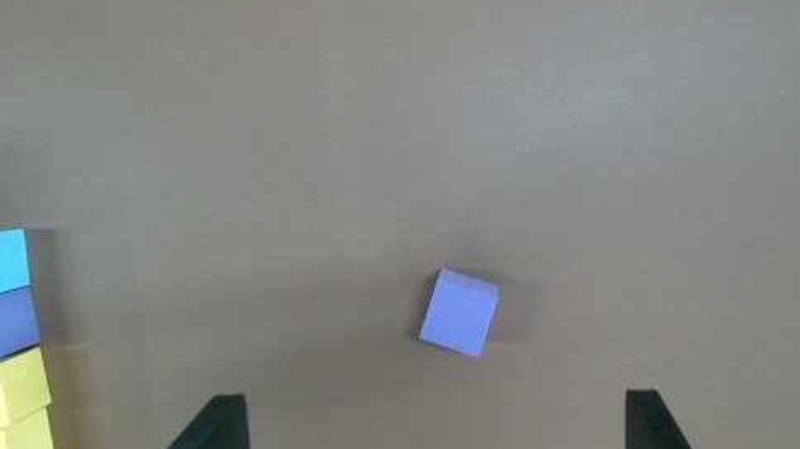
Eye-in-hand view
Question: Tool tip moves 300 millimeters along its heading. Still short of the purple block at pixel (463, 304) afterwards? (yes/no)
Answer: yes

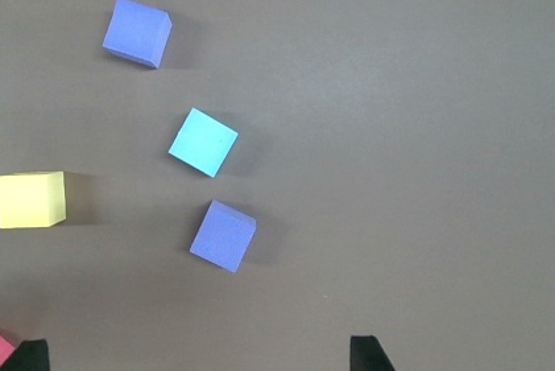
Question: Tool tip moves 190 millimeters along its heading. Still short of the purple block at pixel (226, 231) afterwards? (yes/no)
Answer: yes

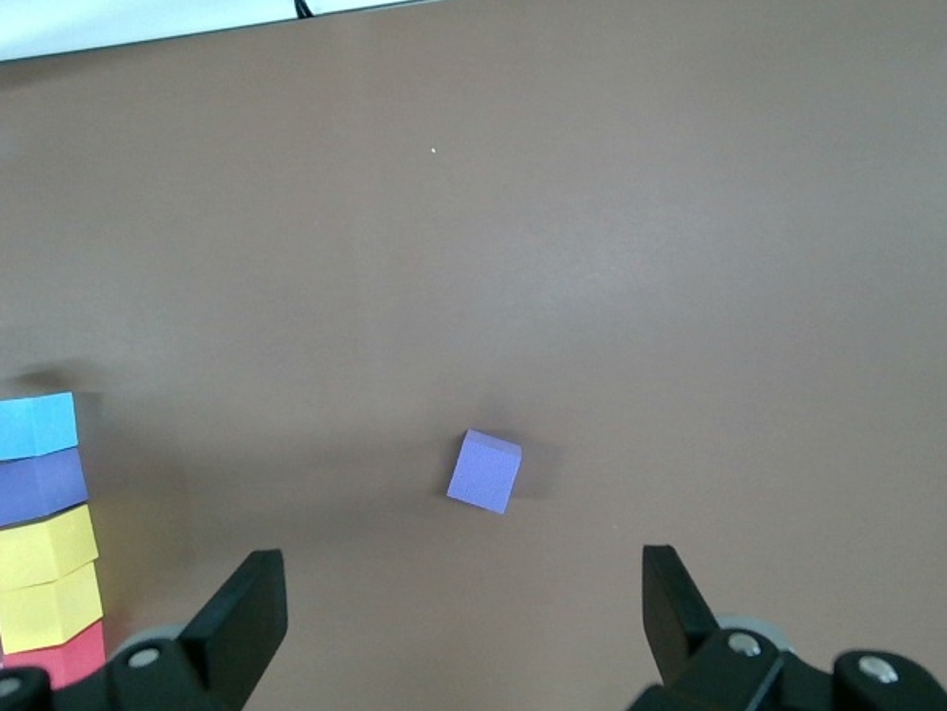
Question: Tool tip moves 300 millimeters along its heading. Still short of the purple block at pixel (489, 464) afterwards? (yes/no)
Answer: yes

